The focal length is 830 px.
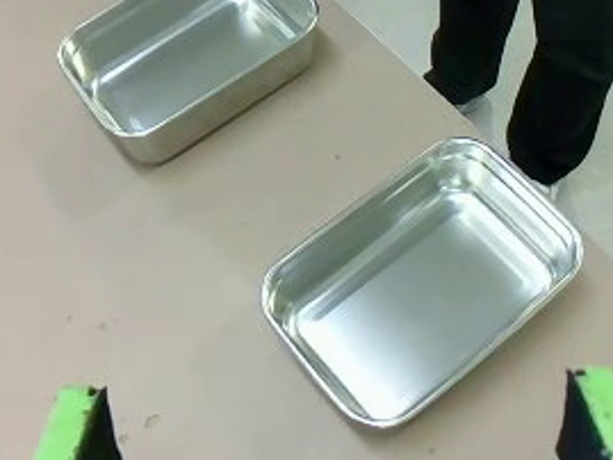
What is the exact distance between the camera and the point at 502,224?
55.8 cm

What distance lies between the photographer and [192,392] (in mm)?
534

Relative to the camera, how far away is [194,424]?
52.5cm

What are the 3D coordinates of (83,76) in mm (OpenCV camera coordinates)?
(-173, -118, 615)

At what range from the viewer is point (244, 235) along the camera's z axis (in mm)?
584

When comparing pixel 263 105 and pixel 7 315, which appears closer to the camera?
pixel 7 315

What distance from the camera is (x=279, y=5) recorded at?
64.5 cm

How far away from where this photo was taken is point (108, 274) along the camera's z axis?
1.898 feet

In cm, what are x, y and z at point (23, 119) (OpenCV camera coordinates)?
(-23.4, -8.9, 65.0)

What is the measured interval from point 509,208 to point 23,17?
1.514ft

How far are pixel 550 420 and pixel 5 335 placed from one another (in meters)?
0.379

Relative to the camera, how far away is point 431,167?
0.540 meters

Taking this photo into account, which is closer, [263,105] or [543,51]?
[263,105]

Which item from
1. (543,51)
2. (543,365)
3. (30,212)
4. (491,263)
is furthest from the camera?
(543,51)

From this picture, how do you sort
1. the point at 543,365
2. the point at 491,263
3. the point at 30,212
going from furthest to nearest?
1. the point at 30,212
2. the point at 491,263
3. the point at 543,365

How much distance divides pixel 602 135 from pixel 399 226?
46.92 inches

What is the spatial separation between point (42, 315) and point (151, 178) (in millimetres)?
131

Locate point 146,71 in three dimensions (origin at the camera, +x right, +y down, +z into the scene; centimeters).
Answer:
(-13.0, -12.9, 65.6)

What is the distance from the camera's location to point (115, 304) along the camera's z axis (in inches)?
22.38

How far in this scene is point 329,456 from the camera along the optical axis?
0.508 m

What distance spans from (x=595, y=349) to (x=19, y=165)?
45.3cm

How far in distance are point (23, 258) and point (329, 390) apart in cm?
25.6
